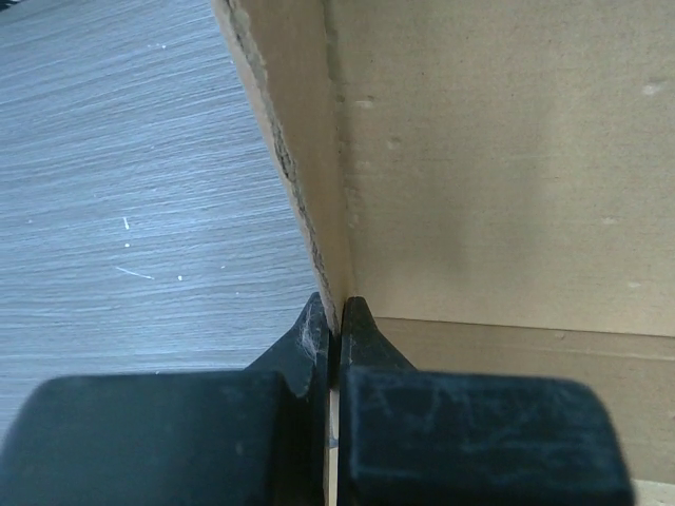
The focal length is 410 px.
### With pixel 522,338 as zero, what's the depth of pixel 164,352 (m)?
0.113 metres more distance.

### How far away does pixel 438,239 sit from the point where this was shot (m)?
Pixel 438,239 sits about 0.187 metres away.

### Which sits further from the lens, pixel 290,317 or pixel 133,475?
Pixel 290,317.

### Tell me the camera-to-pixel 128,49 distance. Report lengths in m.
Around 0.338 metres.

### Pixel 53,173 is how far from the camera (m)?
The depth is 0.348 metres.

